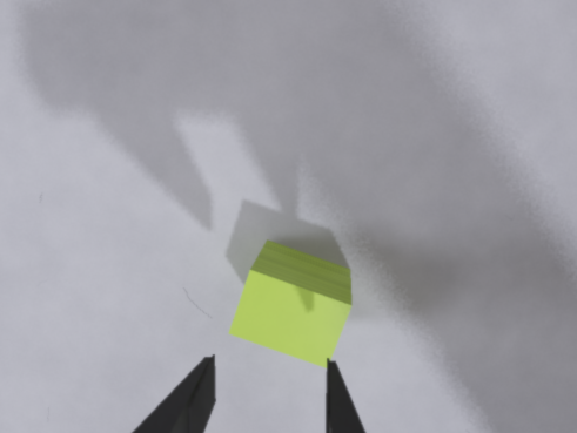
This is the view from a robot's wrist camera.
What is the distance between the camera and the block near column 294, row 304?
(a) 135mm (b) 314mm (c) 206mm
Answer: (c) 206mm
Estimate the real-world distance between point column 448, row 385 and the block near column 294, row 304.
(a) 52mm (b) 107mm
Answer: (b) 107mm
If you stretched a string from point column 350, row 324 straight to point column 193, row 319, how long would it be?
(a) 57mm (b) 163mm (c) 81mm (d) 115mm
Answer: (c) 81mm
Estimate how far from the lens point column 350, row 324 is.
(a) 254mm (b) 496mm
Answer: (a) 254mm
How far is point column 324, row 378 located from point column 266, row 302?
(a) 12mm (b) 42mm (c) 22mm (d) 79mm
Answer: (d) 79mm
